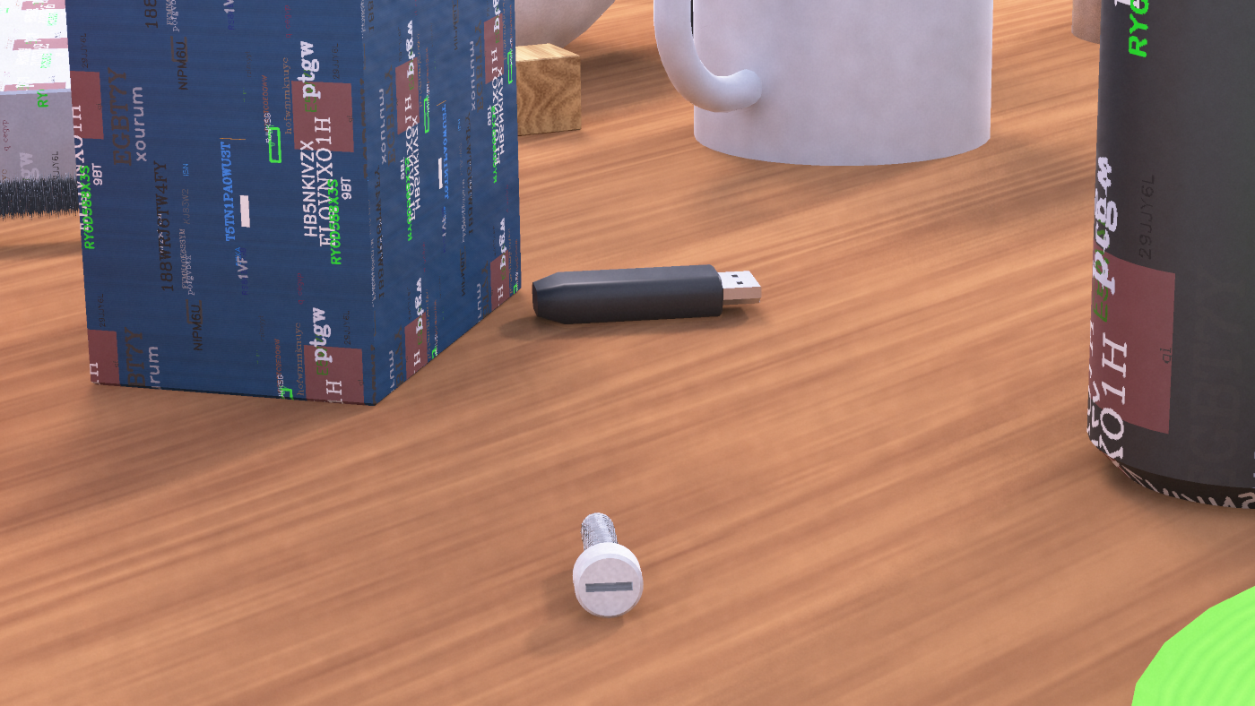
the bolt located at (605, 571) z distance from camera: 48 cm
the plug located at (641, 294) distance from viewpoint: 65 cm
measured depth of the cube located at (548, 90): 85 cm
point (664, 82) to point (875, 198) depth separation: 16 cm
foreground pick, point (1248, 550) vs point (437, 153): point (1248, 550)
nearer of point (1175, 695) and point (1182, 379): point (1175, 695)
